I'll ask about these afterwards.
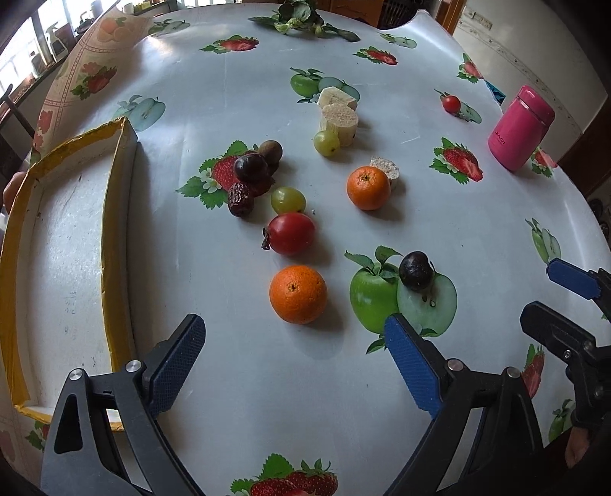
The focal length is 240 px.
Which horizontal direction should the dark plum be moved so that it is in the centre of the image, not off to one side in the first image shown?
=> left
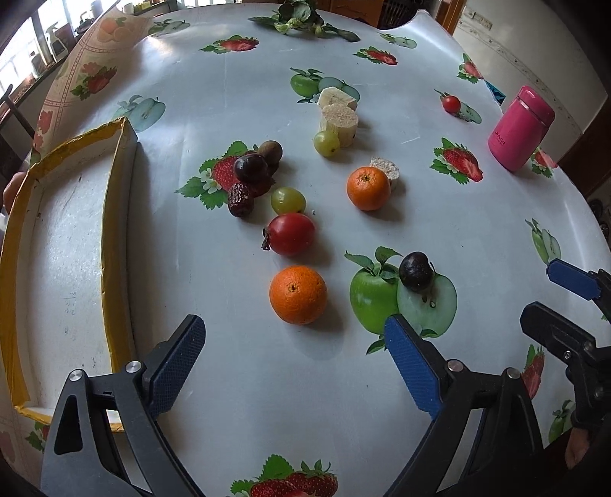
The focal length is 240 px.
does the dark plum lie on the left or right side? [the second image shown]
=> right
